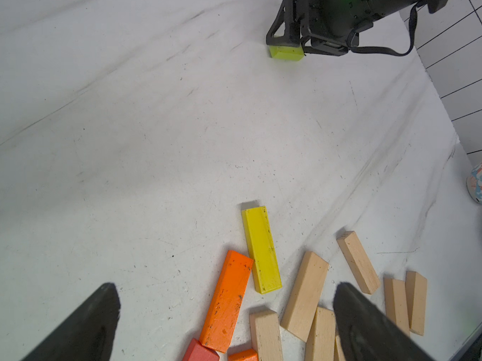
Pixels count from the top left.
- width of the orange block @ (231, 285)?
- 1.2 in
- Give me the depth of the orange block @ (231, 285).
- 10.2 in
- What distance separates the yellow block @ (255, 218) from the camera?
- 11.4 in
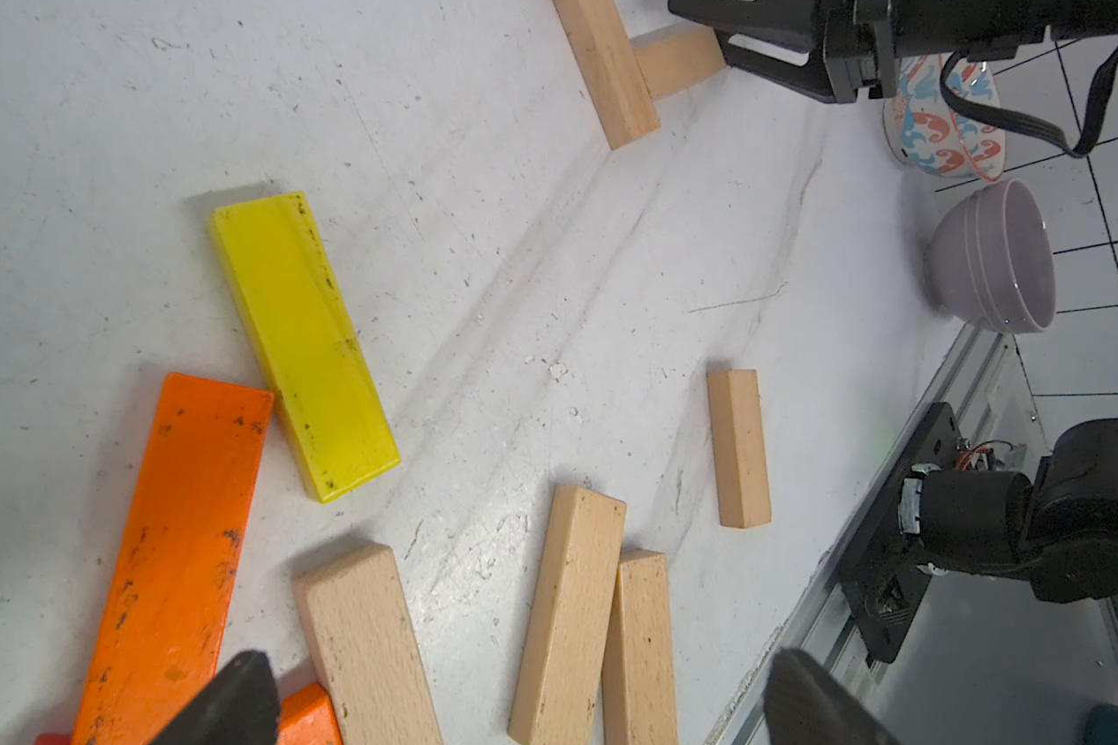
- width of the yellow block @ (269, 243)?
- 1.2 in
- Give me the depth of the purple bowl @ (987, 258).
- 17.5 in
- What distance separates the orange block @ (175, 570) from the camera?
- 6.2 in
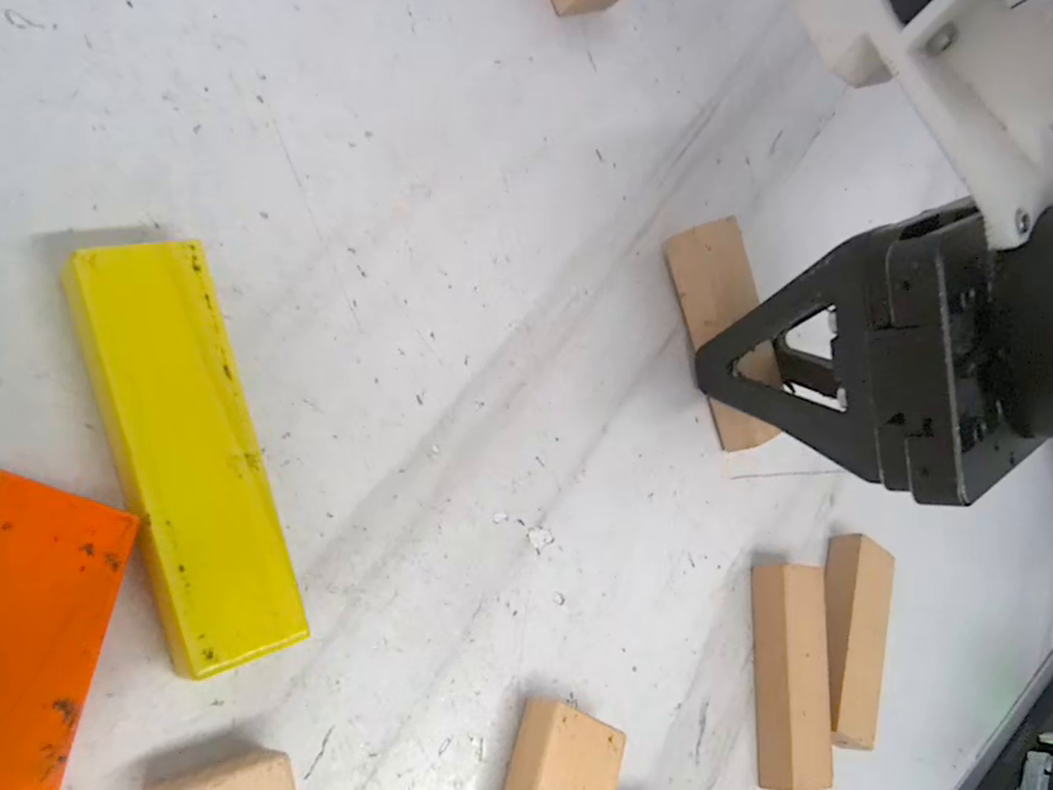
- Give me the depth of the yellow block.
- 7.3 in
